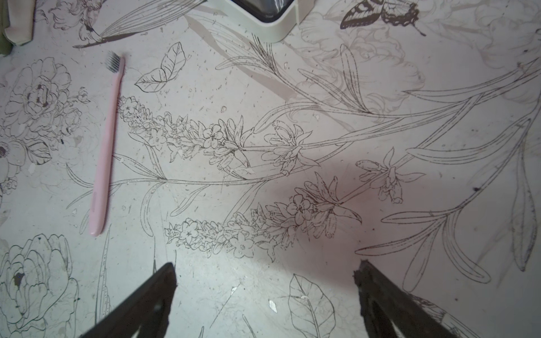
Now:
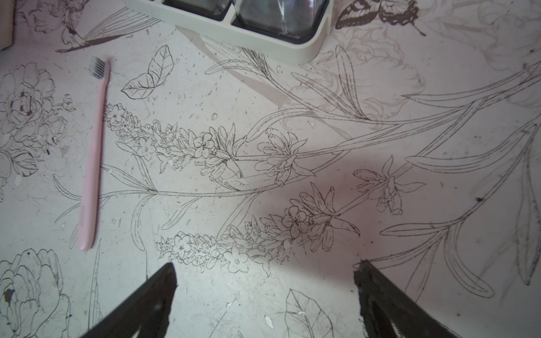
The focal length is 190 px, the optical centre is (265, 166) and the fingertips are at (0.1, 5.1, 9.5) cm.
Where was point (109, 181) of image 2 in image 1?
[121, 170]
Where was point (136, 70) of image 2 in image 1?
[149, 65]
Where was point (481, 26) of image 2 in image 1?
[477, 27]
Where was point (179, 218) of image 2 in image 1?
[187, 205]
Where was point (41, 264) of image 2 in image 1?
[51, 249]
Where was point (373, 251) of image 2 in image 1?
[374, 238]
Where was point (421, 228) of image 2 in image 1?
[420, 216]
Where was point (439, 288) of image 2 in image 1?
[438, 273]
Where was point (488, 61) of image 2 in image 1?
[484, 60]
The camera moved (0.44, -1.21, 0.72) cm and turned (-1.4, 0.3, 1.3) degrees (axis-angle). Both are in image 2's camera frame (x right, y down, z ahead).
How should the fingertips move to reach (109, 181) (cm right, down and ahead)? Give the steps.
In image 1: (121, 170)
Lens distortion: small
Without the rotation = (121, 170) rotated by (1.4, -0.3, -1.3) degrees = (120, 169)
Shift in y = 169 - 181 = -12 px
Pixels from centre = 169 - 166 = 3 px
Depth = (focal length * move down - pixels from centre * move ahead) / shift = (190 * (-1.21) - 3 * 0.72) / (-12) = (-229.9 - 2.16) / (-12) = -232.06 / (-12) = 19.3 cm
Right of the camera = (x - centre x) * depth / focal length = (109 - 265) * 19.3 / 190 = -15.8 cm
Down from the camera = (y - centre y) * depth / focal length = (181 - 166) * 19.3 / 190 = 1.5 cm
Offset = (right, down, depth) - fingertips = (-15.8, 1.5, 19.3) - (0.1, 5.1, 9.5) = (-15.9, -3.6, 9.8) cm
Is that point where the fingertips would close? no
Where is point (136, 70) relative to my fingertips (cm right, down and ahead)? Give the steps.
In image 1: (149, 65)
Lens distortion: small
Without the rotation = (149, 65) rotated by (1.4, -0.3, -1.3) degrees = (144, 61)
Shift in y = 61 - 70 = -9 px, too small to triangulate
Depth by eye ~ 20.0 cm
Right of the camera ~ -13.6 cm
Down from the camera ~ -9.3 cm
Offset = (right, down, depth) - fingertips = (-13.6, -9.3, 20.0) - (0.1, 5.1, 9.5) = (-13.7, -14.4, 10.5) cm
Is that point where the fingertips would close? no
